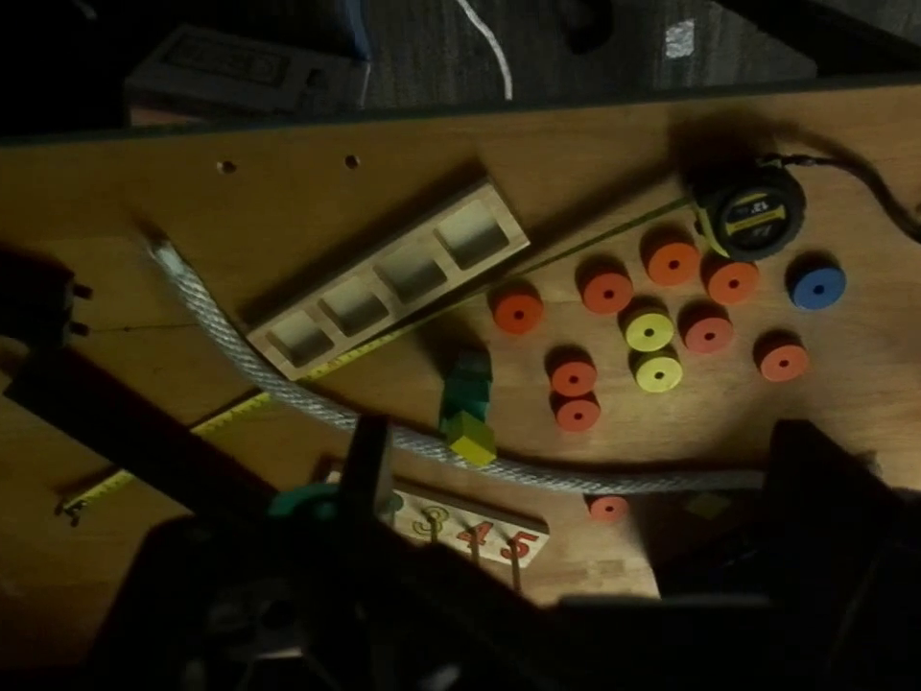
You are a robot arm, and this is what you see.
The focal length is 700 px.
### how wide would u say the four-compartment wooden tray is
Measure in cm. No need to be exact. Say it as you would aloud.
Six centimetres

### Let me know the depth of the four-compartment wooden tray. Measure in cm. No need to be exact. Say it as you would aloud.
Fifty centimetres

